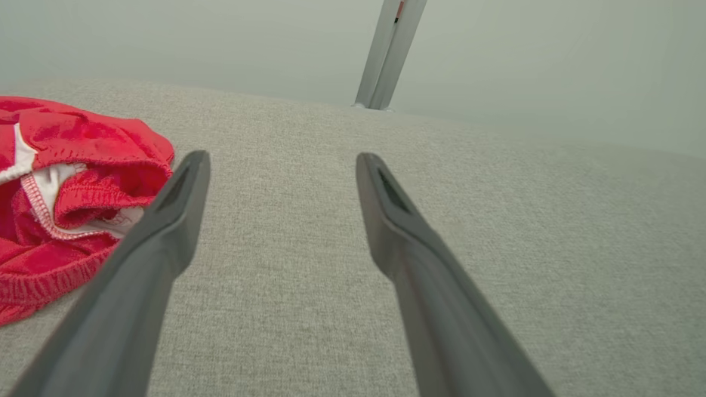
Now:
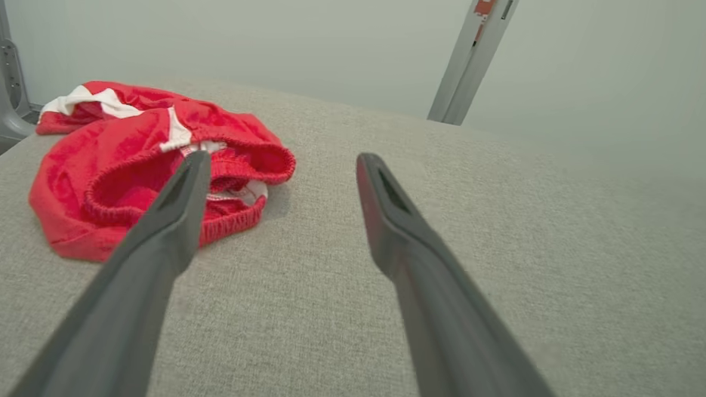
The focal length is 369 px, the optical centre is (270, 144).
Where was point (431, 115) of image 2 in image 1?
[358, 100]
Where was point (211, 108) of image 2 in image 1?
[79, 117]
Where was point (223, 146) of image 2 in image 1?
[80, 168]
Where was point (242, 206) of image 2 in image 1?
[112, 239]
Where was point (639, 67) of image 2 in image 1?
[550, 39]
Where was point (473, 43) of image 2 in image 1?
[395, 20]
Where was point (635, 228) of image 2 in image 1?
[552, 208]
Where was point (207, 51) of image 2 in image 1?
[115, 43]
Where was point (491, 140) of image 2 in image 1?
[411, 124]
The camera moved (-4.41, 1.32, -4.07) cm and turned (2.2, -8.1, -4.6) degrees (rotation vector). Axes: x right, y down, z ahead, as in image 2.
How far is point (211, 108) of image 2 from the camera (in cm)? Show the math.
Same point in image 1: (79, 117)
Lens distortion: small
Without the rotation = (79, 117) rotated by (-2.2, 8.1, 4.6) degrees = (143, 120)
Shift in x = 143 − 211 = -68 px
Pixels from centre = 143 − 270 = -127 px
Depth = (focal length × move right − pixels from centre × move ahead) / shift = (369 × (-4.41) − (-127) × (-4.07)) / (-68) = (-1627.29 − 516.89) / (-68) = -2144.18 / (-68) = 31.5 cm
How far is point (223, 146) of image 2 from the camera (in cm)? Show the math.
Same point in image 1: (80, 168)
Lens distortion: small
Without the rotation = (80, 168) rotated by (-2.2, 8.1, 4.6) degrees = (140, 168)
Shift in x = 140 − 223 = -83 px
Pixels from centre = 140 − 270 = -130 px
Depth = (focal length × move right − pixels from centre × move ahead) / shift = (369 × (-4.41) − (-130) × (-4.07)) / (-83) = (-1627.29 − 529.1) / (-83) = -2156.39 / (-83) = 26.0 cm
